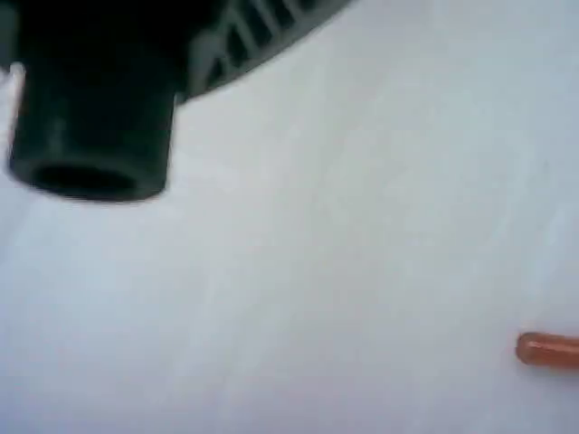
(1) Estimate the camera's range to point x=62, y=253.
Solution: About 10.8 in.
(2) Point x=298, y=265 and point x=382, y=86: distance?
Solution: ~5.0 in
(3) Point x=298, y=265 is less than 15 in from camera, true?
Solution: Yes.
